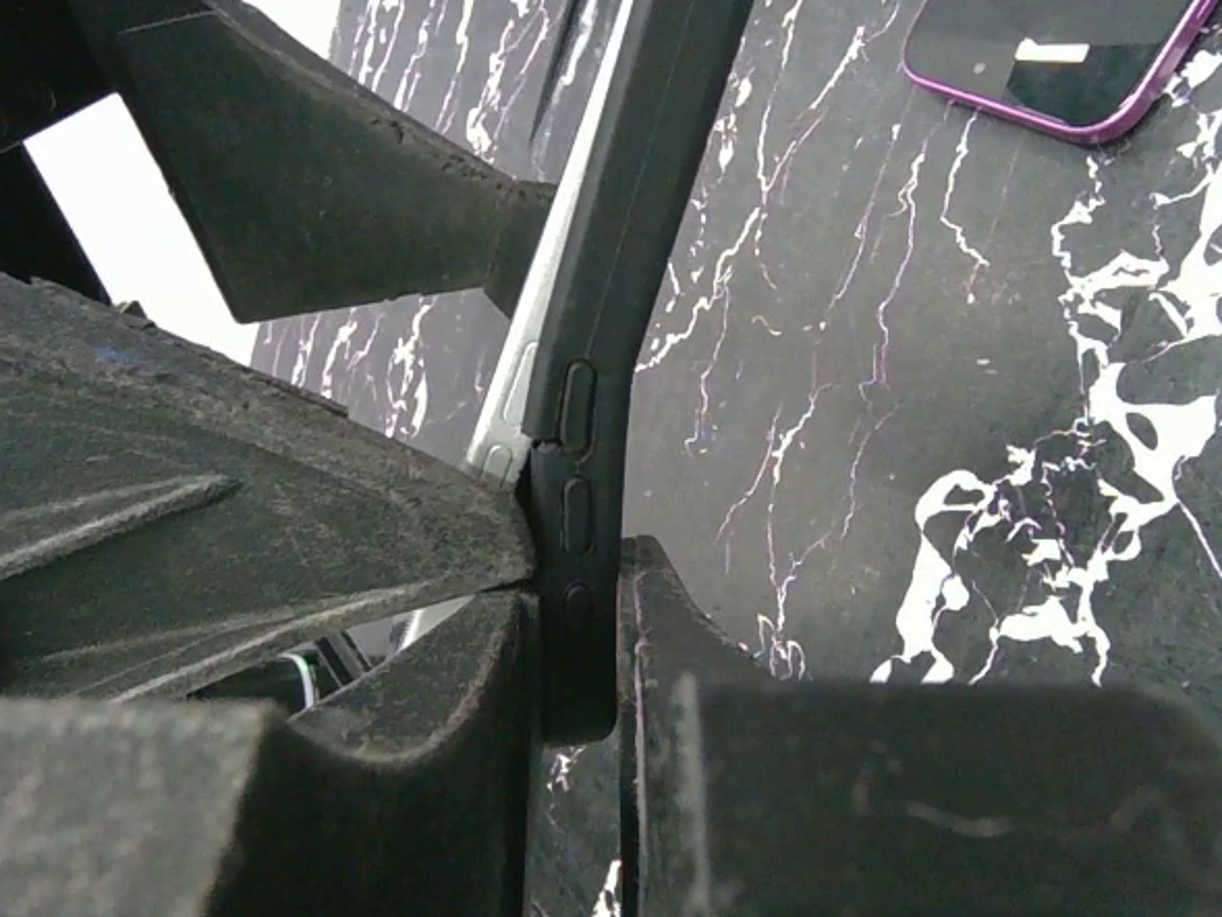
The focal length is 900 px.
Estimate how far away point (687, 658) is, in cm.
9.1
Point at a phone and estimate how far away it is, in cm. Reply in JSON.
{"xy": [1054, 30], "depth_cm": 21.6}
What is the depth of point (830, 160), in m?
0.275
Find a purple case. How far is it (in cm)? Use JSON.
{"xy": [1086, 133], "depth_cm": 21.0}
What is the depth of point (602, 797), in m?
0.318
